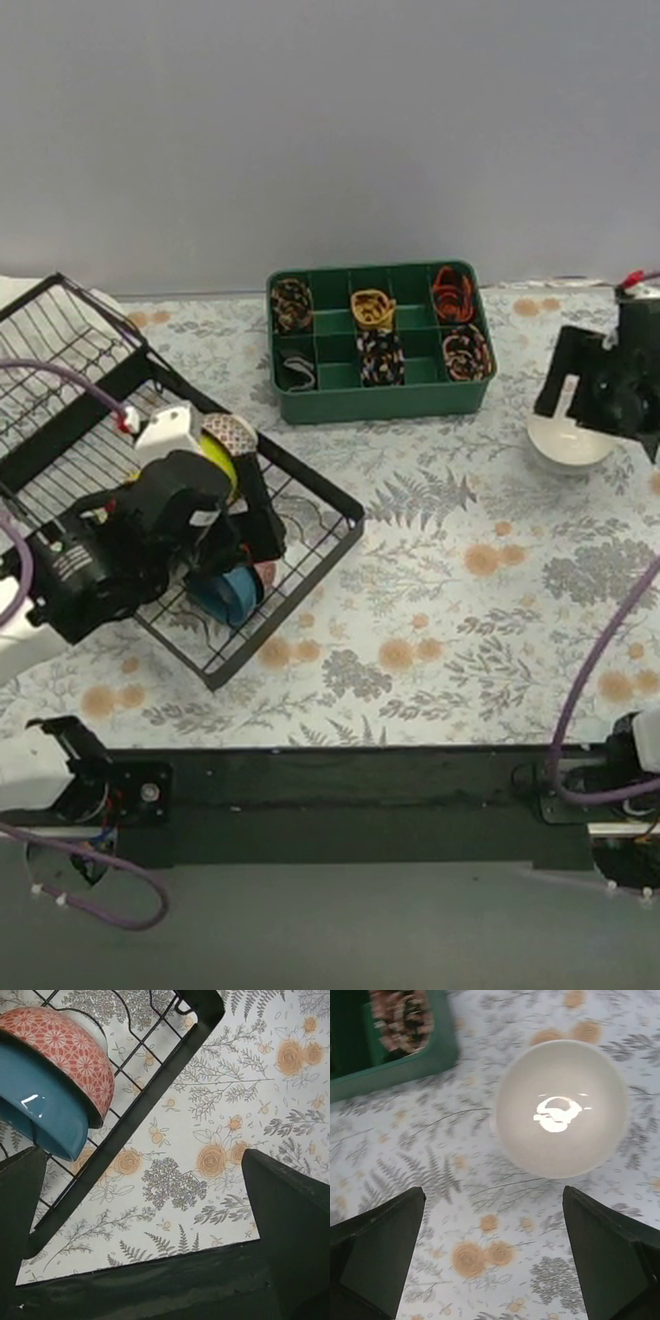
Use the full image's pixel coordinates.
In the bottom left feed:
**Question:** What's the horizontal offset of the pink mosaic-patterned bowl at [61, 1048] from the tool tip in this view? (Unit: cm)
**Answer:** Left by 5.3 cm

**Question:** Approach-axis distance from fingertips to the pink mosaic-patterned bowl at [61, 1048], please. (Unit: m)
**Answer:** Approximately 0.090 m

